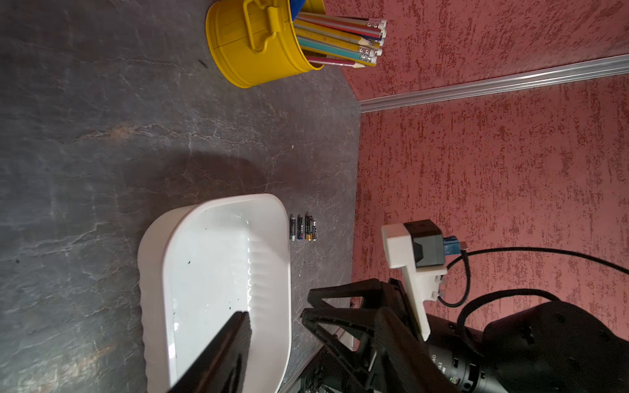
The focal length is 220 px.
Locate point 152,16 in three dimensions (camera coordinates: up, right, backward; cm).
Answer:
(15.5, -14.8, -20.4)

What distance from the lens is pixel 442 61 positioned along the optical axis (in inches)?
24.92

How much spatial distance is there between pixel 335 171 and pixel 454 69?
46.9 cm

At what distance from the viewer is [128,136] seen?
0.624 ft

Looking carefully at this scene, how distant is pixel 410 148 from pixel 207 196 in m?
0.750

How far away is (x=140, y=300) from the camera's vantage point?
19.3 cm

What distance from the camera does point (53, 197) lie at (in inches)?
6.00

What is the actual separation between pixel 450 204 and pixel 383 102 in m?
0.425

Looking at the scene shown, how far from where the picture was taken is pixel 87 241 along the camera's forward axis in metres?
0.168

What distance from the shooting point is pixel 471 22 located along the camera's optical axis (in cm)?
50.2

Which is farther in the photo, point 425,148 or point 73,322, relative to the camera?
point 425,148

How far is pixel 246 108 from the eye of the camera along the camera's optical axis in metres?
0.314

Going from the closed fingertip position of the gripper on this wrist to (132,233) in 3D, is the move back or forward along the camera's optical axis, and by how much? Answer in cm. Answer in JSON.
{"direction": "forward", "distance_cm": 9.9}

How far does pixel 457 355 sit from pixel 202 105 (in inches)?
13.62

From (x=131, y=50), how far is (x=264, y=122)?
179mm

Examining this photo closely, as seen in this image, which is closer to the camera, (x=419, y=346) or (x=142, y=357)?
(x=419, y=346)

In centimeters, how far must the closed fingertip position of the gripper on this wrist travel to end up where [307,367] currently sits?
51.2

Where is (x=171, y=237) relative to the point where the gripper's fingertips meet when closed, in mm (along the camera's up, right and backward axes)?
(21, -104, -67)

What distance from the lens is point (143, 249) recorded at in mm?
185

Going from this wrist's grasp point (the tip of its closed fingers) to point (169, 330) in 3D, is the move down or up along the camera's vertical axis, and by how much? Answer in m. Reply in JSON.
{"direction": "down", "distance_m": 0.043}

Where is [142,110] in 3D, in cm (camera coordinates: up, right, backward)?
(7.1, -15.3, -19.9)

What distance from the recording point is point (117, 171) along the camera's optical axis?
184 millimetres

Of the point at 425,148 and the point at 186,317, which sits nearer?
the point at 186,317

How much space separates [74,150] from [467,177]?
2.894ft

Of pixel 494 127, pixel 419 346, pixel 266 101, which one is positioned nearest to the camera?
pixel 419 346

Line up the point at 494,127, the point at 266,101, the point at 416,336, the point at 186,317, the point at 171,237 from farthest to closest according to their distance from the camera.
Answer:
the point at 494,127
the point at 266,101
the point at 186,317
the point at 416,336
the point at 171,237

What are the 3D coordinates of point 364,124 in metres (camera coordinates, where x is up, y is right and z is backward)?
(0.268, 0.212, -0.898)
